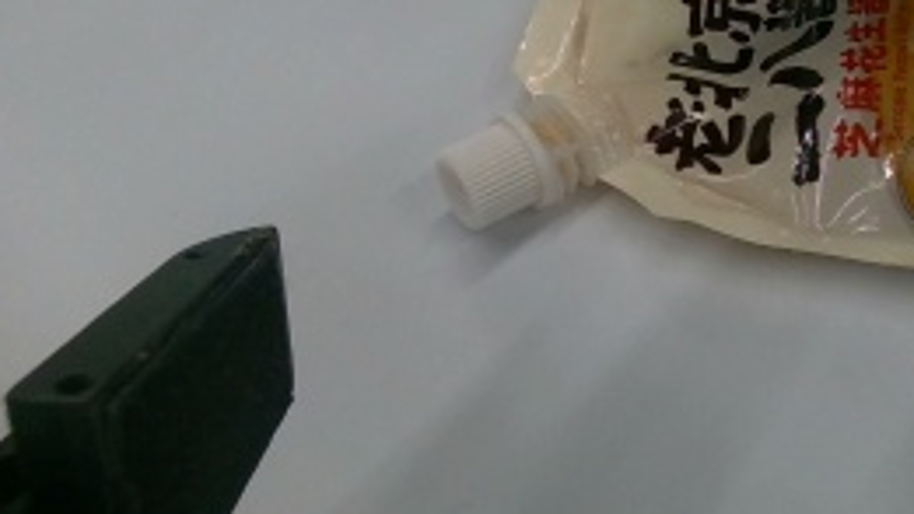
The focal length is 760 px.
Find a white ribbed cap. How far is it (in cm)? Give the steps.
Pixel: (495, 169)
Opposite edges: (451, 198), (544, 151)
Size in the image = sqrt((544 - 451)^2 + (198 - 151)^2) = 104 px
Real size ≈ 2.1 cm
Depth = focal length * real size / size in the image = 760 * 2.1 / 104 = 15.3 cm
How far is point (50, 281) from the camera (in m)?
0.158
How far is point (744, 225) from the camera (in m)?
0.146
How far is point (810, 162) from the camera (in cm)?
14.7
